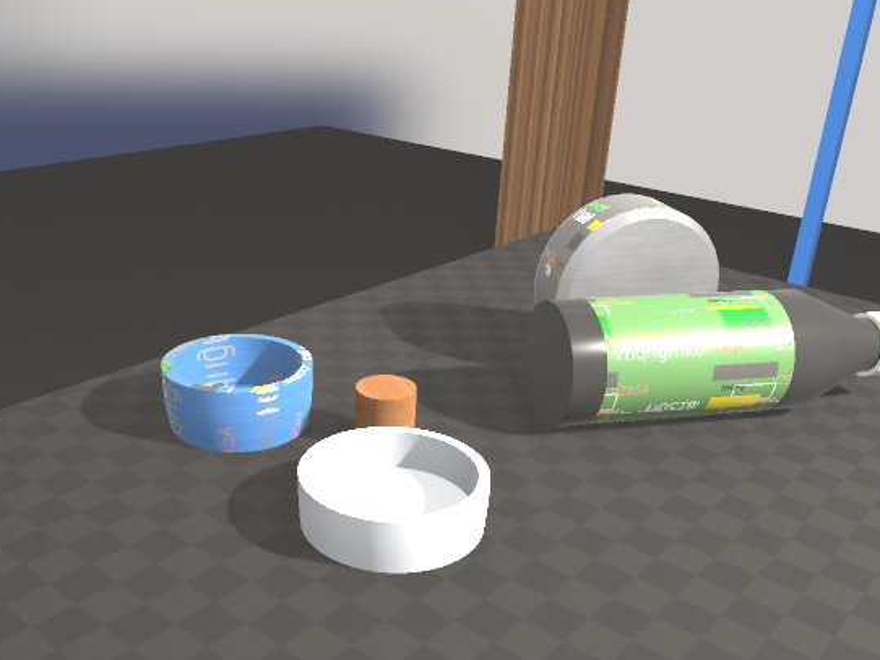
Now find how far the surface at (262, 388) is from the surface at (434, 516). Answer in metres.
0.103

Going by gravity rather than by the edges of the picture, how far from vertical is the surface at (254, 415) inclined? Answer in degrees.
3

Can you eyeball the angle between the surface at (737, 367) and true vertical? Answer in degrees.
10

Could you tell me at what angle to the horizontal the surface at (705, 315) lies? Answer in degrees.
28

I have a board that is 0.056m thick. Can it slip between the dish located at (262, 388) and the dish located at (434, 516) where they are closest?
nope

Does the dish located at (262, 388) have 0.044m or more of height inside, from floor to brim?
nope

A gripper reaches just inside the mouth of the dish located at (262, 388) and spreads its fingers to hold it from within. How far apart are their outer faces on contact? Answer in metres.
0.055

